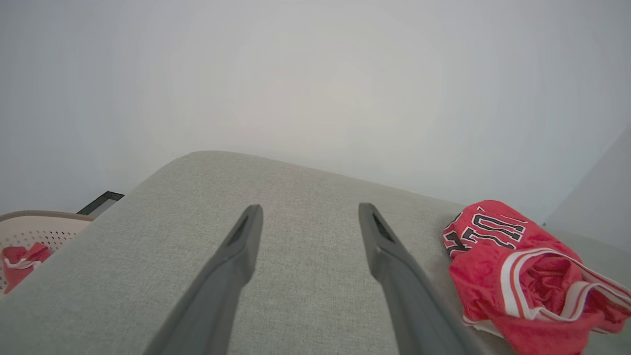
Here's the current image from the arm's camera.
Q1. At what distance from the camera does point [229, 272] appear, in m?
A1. 0.072

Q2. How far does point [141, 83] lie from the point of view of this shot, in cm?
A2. 56.1

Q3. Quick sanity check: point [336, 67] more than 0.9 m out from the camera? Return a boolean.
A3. False

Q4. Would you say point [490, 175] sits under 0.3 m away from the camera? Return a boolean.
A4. False

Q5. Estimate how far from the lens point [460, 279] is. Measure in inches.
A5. 9.5

